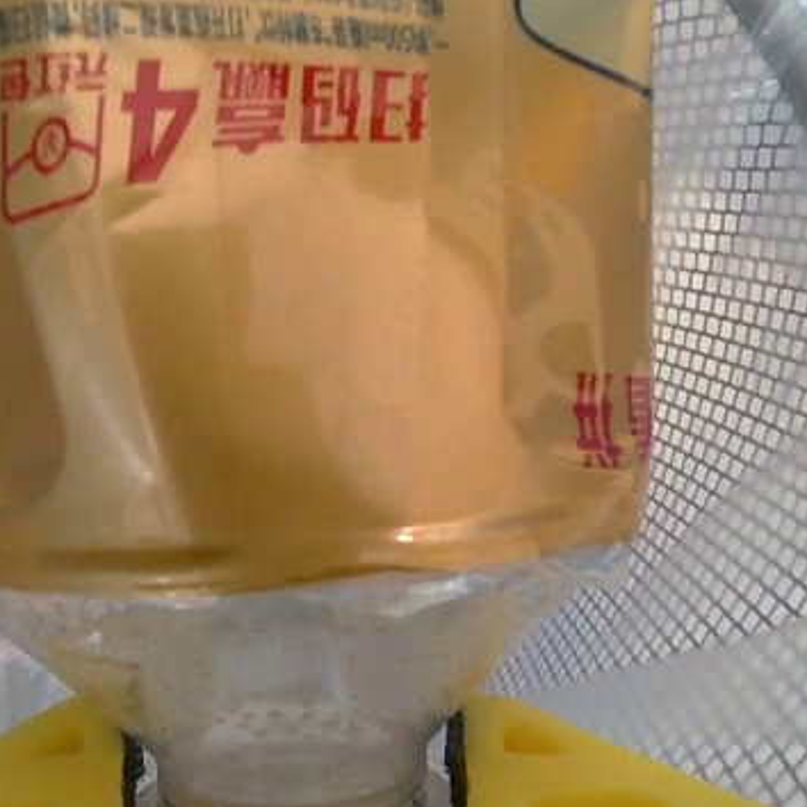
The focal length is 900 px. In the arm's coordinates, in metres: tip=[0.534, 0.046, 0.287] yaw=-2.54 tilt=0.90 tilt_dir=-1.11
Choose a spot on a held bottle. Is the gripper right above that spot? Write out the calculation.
Held bottle: pixel (263, 238)
Going straight down, the gripper lands at: (301, 749)
Offset right in the picture ≈ -0.011 m
Offset up in the picture ≈ 0.030 m
Picture right, in the arm's axes = (cos(yaw), sin(yaw)) = (cos(-2.54), sin(-2.54)) = (-0.824, -0.566)
Picture up, in the arm's axes = (-sin(yaw), cos(yaw)) = (0.566, -0.824)
Move = offset right × picture right + offset up × picture up = -0.011 × (-0.824, -0.566) + 0.030 × (0.566, -0.824) = (0.026, -0.018) m
Target = tip + move = (0.534, 0.046) + (0.026, -0.018) = (0.560, 0.028) m
Length of the move = √(0.026² + (-0.018)²) = 0.032 m
Lined up (within 0.02 m)? 0.032 ≥ 0.02, so no
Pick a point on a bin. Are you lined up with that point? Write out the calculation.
Bin: pixel (785, 438)
Going straight down, the gripper lands at: (301, 749)
Offset right in the picture ≈ 0.076 m
Offset up in the picture ≈ 0.045 m
Picture right, in the arm's axes = (cos(yaw), sin(yaw)) = (cos(-2.54), sin(-2.54)) = (-0.824, -0.566)
Picture up, in the arm's axes = (-sin(yaw), cos(yaw)) = (0.566, -0.824)
Move = offset right × picture right + offset up × picture up = 0.076 × (-0.824, -0.566) + 0.045 × (0.566, -0.824) = (-0.037, -0.080) m
Target = tip + move = (0.534, 0.046) + (-0.037, -0.080) = (0.497, -0.034) m
Length of the move = √((-0.037)² + (-0.080)²) = 0.088 m
Lined up (within 0.02 m)? 0.088 ≥ 0.02, so no
